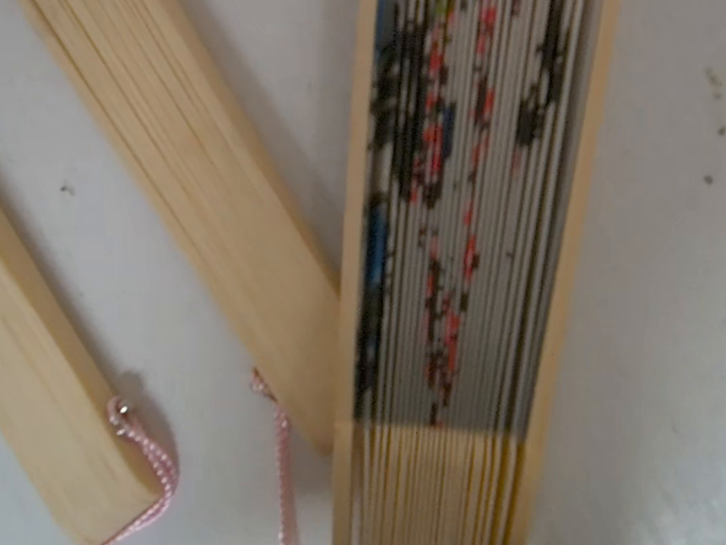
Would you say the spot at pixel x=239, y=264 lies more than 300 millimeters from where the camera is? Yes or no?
no
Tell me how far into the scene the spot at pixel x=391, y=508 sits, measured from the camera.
around 101 millimeters
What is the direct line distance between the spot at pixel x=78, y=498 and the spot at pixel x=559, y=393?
around 100 millimeters
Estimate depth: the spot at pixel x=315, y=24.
around 107 millimeters
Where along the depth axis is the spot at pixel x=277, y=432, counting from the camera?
around 115 millimeters
